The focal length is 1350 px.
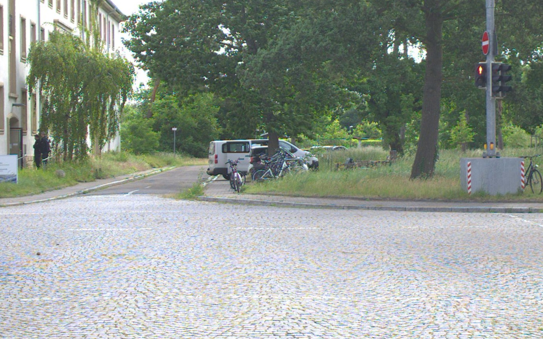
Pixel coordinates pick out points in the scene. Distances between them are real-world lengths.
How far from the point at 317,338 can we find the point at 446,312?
7.59 feet

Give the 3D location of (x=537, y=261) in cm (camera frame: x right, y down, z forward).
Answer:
(349, 120, 1768)

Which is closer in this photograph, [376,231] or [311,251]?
[311,251]

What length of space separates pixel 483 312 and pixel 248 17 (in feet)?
128

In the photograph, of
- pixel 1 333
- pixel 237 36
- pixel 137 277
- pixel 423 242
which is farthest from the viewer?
pixel 237 36

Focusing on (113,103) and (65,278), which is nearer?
(65,278)

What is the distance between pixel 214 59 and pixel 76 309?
41280 millimetres

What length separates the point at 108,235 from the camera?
74.4ft

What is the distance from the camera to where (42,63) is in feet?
218

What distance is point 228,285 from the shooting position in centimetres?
1446

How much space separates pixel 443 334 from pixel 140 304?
3.28m

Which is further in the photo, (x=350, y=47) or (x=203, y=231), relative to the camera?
(x=350, y=47)

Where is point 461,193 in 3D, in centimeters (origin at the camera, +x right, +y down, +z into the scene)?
(480, 60, 3405)

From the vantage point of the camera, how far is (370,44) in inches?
1492

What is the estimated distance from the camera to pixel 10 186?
4249cm

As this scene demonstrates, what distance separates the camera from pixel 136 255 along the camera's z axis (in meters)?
18.4

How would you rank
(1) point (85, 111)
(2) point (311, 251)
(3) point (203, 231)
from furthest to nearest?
(1) point (85, 111) > (3) point (203, 231) > (2) point (311, 251)

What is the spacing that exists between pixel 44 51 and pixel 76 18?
49.5 feet

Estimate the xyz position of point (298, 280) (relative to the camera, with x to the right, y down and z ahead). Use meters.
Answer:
(0.30, 1.23, 14.97)

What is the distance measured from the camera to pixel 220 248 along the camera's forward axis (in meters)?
19.6

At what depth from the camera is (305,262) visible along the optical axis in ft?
57.4

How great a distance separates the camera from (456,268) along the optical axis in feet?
54.4

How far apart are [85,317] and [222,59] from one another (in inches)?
1649
